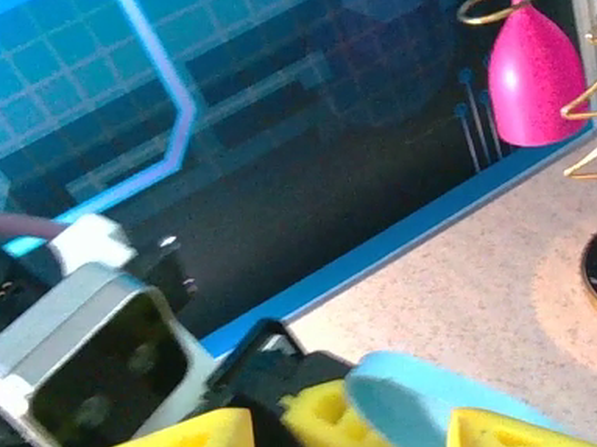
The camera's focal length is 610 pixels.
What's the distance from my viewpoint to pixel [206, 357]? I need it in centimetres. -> 21 cm
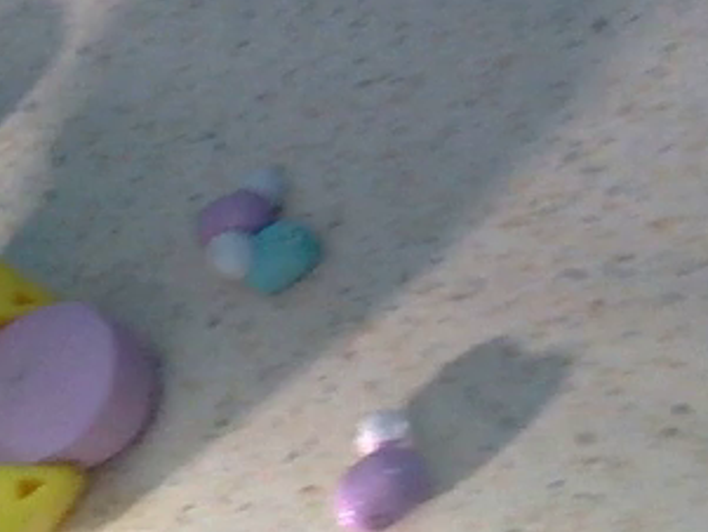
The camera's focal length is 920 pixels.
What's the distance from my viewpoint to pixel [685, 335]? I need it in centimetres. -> 21 cm
